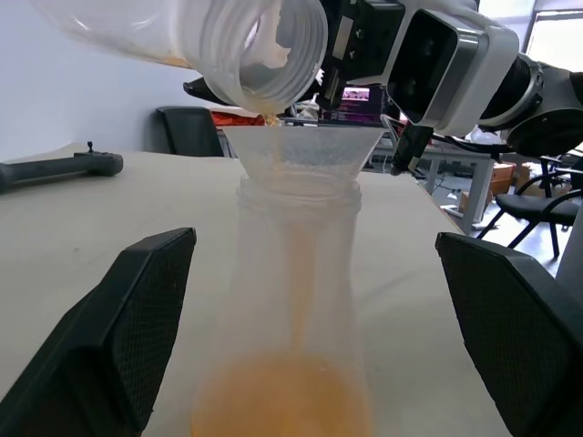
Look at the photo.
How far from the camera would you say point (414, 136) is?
about 0.186 meters
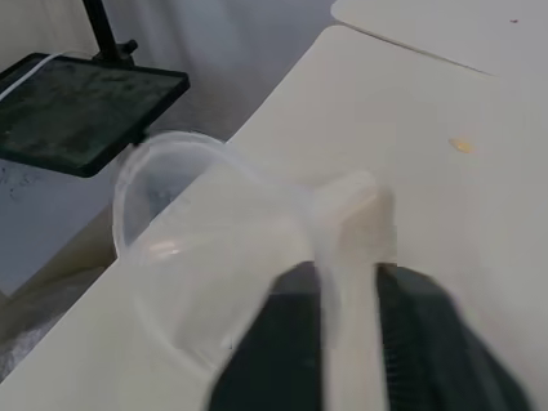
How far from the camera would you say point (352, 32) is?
about 0.244 meters
